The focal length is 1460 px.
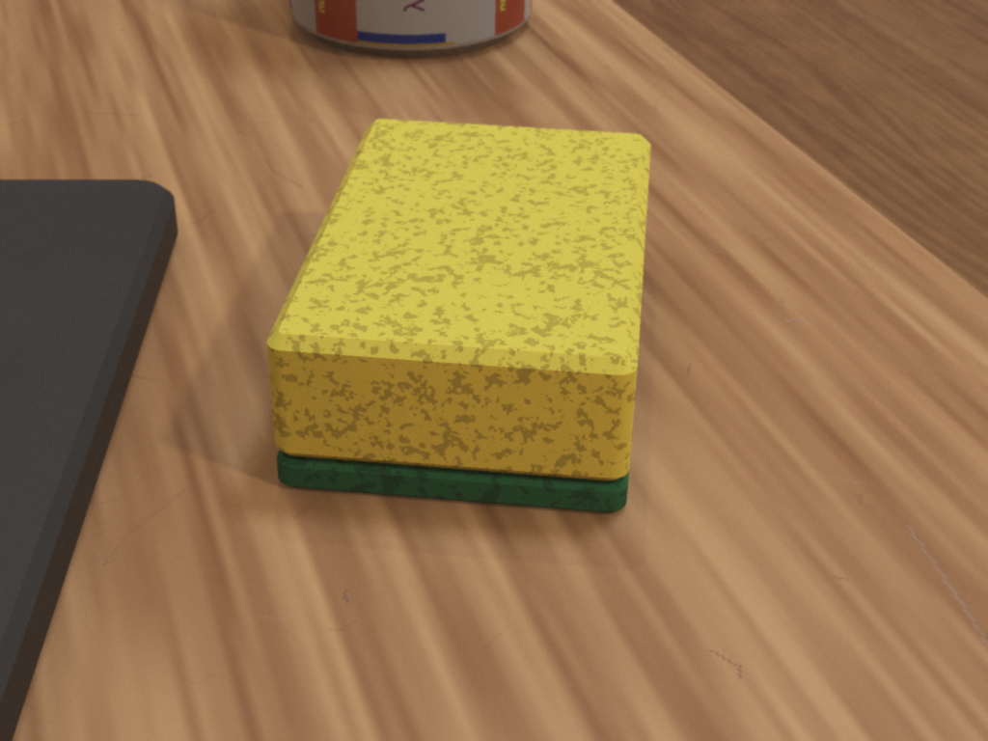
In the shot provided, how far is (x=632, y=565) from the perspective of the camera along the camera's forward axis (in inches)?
9.24

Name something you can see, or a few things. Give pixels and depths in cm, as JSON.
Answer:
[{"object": "sponge", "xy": [469, 319], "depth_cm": 24.0}]

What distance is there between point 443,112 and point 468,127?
8.7 cm

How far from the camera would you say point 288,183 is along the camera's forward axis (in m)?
0.352

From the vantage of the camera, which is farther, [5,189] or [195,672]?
[5,189]

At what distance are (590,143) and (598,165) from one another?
0.011m

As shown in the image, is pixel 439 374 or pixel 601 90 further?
pixel 601 90

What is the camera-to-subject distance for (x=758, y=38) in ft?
7.221

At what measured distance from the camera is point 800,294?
310mm

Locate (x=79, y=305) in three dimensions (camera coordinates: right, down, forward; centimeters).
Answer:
(-7.9, -1.2, 27.8)

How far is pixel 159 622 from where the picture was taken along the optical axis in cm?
22.2

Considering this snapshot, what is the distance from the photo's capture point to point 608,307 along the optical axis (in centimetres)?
24.4

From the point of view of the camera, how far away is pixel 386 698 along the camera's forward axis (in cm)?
20.9

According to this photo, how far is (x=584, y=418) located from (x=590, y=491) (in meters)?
0.015

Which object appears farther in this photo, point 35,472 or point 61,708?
point 35,472

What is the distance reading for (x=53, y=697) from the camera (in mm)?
209

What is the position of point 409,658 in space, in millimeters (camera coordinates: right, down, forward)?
(-13, 43, 216)
